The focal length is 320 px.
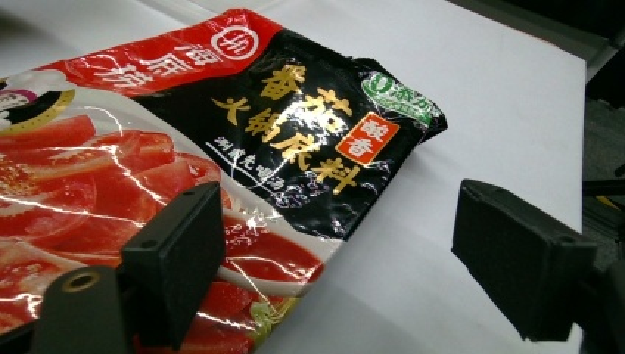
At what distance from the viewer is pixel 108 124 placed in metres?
0.11

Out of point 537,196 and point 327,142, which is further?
point 537,196

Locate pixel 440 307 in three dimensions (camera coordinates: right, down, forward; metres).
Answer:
(0.052, 0.053, 0.129)

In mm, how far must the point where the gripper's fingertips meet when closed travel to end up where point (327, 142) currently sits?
34

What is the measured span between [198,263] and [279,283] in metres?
0.03

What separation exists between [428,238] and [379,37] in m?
0.20

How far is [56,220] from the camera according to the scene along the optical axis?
0.09m

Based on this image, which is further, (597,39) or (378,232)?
(597,39)

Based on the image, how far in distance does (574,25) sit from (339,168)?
1793 mm

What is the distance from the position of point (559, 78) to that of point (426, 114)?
0.751ft

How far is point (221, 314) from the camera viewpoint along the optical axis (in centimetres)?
8.8

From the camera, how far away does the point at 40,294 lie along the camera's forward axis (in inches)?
2.87

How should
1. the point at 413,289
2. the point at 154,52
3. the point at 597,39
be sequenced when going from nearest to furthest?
the point at 413,289 < the point at 154,52 < the point at 597,39

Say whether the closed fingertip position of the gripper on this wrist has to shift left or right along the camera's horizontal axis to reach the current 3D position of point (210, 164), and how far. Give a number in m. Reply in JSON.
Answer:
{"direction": "left", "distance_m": 0.048}

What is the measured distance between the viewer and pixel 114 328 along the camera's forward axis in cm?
4.6

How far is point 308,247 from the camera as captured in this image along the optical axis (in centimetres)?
10.8

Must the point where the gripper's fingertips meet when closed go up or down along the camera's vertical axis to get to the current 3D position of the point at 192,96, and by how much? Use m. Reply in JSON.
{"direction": "up", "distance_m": 0.042}

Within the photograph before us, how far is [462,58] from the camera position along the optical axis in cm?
28.4

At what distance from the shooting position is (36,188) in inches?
3.52

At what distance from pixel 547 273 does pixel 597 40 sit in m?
1.76

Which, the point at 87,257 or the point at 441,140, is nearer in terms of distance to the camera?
the point at 87,257

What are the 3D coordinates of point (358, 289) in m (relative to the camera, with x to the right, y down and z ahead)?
(0.019, 0.045, 0.128)

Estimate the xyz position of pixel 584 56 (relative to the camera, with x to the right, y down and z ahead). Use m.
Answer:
(1.159, -0.511, 1.354)

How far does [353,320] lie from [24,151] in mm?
121

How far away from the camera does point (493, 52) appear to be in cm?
30.4

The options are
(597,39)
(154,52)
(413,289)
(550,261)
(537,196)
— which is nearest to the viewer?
(550,261)

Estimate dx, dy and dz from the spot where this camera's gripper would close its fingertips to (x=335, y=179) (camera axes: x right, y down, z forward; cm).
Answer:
(0.1, -0.6, 1.6)
